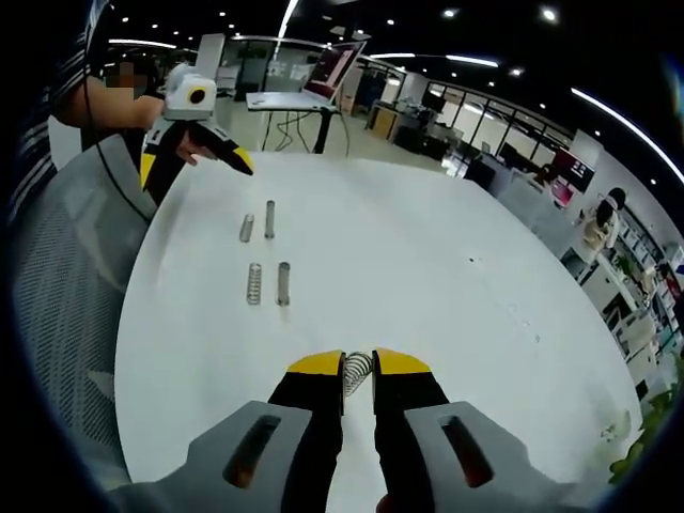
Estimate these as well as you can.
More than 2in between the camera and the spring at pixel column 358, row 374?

yes

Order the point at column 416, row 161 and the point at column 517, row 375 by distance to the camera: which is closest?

Checking the point at column 416, row 161 against the point at column 517, row 375, the one with less depth is the point at column 517, row 375.

